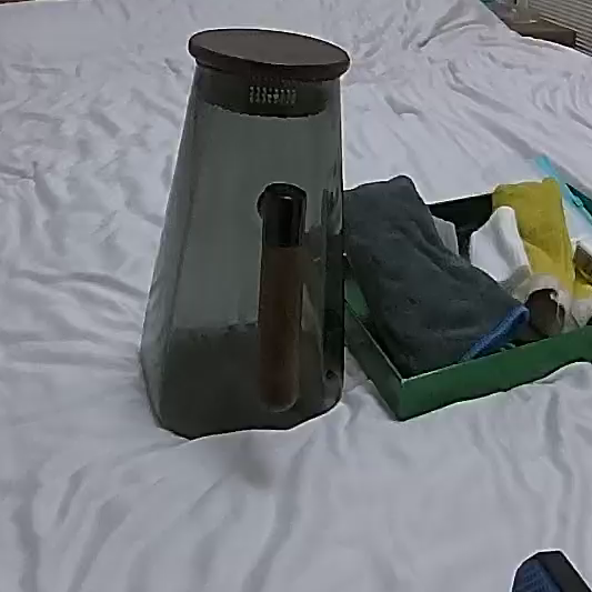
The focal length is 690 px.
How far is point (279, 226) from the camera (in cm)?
33.7
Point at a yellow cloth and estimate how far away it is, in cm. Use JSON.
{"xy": [547, 219], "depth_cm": 54.2}
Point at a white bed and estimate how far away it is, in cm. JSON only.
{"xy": [19, 313], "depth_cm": 55.6}
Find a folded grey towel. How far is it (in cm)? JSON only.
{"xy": [413, 274], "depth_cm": 46.5}
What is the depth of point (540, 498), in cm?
37.2
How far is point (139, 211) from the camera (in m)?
0.680
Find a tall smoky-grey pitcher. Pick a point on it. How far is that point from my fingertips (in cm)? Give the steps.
Where the fingertips would meet: at (238, 562), depth ≈ 13.1 cm
Tall smoky-grey pitcher: at (247, 247), depth ≈ 37.3 cm
Ahead = object depth - fingertip depth = 37.3 - 13.1 = 24.2 cm
Right of the fingertips ≈ 0.4 cm
Down from the fingertips ≈ -10.8 cm
Total distance = √(ahead² + right² + down²) = √(24.2² + 0.4² + (-10.8)²) = 26.5 cm
